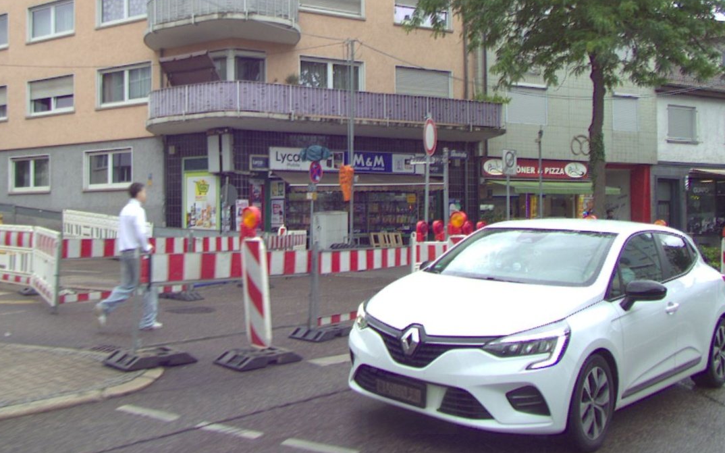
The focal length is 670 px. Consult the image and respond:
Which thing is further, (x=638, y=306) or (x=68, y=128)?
(x=68, y=128)

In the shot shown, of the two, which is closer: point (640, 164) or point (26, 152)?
point (26, 152)

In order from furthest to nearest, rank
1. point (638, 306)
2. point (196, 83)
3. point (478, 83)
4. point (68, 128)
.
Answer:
point (478, 83), point (68, 128), point (196, 83), point (638, 306)

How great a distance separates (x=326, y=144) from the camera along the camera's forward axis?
1842 cm

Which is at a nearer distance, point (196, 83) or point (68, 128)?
point (196, 83)

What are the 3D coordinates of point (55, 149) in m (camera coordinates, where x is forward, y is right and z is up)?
(23.10, -11.27, 2.71)

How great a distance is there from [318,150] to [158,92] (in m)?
5.49

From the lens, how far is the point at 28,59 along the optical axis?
76.9ft

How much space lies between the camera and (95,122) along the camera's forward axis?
22241 mm

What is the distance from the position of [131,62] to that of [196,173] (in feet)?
15.3

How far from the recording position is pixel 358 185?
21.0 m

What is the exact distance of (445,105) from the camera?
22873 millimetres

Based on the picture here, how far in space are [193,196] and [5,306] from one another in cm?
1233

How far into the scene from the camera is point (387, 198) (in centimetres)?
2604

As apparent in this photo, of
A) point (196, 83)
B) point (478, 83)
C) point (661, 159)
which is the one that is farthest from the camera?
point (661, 159)

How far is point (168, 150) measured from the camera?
69.7ft

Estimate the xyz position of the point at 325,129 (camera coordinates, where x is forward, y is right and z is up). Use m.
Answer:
(21.89, -1.23, 3.04)

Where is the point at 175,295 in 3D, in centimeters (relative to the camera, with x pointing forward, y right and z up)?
(1068, -306, -109)

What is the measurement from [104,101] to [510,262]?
1996cm

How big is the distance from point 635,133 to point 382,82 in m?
12.1

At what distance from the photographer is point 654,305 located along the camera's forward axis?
529cm

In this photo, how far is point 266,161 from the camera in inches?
823

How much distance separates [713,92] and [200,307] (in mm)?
29702
